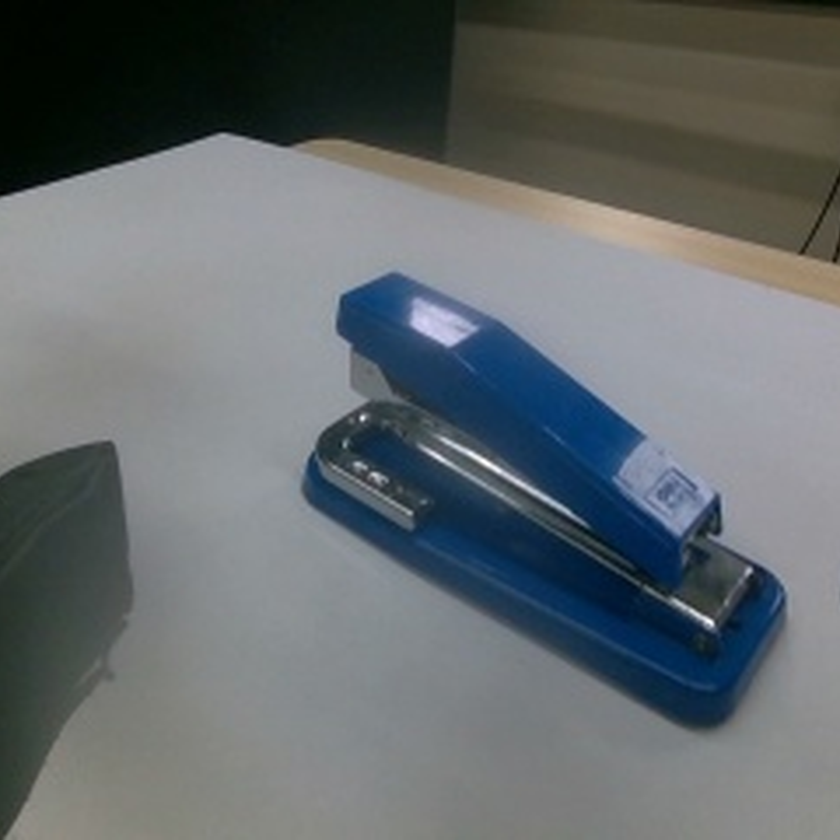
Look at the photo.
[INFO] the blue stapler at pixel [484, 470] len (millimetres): 127
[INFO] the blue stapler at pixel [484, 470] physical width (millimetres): 59
